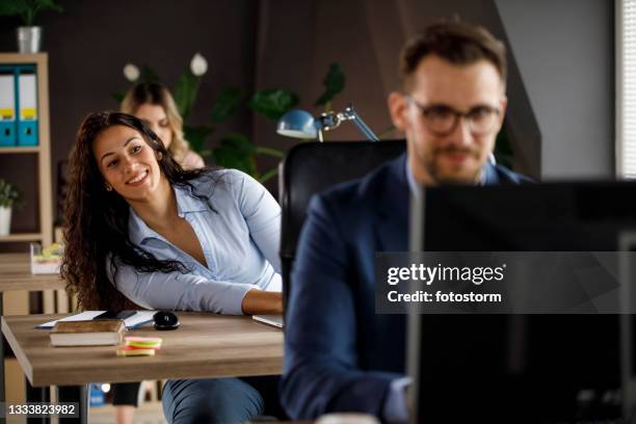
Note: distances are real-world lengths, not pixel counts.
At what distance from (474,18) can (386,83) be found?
95 centimetres

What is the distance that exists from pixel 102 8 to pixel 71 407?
380 cm

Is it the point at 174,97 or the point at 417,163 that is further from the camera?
the point at 174,97

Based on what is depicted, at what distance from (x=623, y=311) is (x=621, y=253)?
0.07m

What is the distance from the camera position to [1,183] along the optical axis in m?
4.91

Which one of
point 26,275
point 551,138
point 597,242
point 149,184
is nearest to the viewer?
point 597,242

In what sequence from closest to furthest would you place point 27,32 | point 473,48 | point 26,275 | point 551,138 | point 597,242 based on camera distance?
point 597,242
point 473,48
point 26,275
point 551,138
point 27,32

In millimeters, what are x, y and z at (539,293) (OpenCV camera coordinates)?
(252, 93, 1081)

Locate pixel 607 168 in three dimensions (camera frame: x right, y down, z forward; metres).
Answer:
(1.18, -0.18, 3.90)

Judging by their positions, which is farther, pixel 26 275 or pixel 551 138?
pixel 551 138

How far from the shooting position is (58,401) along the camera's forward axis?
81.9 inches

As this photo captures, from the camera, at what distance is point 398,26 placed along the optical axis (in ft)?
16.2

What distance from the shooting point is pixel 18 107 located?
4.70 metres

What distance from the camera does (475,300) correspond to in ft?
3.66

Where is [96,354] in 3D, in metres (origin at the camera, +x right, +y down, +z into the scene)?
(-0.44, 0.28, 1.88)

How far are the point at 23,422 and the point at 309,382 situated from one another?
293cm

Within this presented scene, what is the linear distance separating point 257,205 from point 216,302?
304 mm

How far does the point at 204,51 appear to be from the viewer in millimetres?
5660

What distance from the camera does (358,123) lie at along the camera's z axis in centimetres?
244

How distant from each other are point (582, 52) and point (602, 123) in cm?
30

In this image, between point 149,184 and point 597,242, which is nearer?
point 597,242

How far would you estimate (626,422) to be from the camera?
1.04 metres

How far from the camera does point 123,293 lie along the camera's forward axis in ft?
7.97
